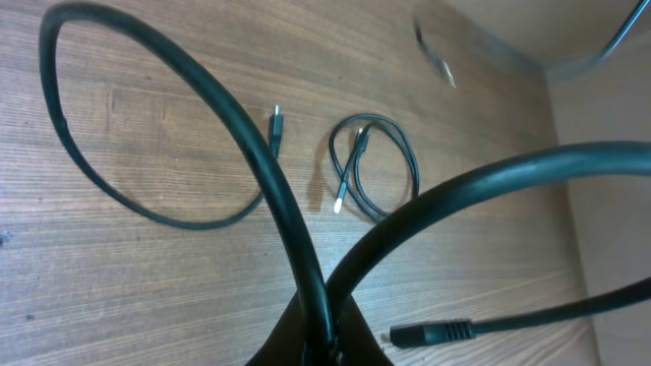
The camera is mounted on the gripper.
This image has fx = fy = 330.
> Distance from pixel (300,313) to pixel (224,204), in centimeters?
23.3 centimeters
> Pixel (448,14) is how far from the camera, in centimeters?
59.4 centimeters
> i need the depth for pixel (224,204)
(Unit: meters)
0.290 meters
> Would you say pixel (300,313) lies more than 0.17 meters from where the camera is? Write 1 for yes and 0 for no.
0
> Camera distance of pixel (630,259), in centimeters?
71.0 centimeters
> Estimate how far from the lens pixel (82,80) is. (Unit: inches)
9.5 inches
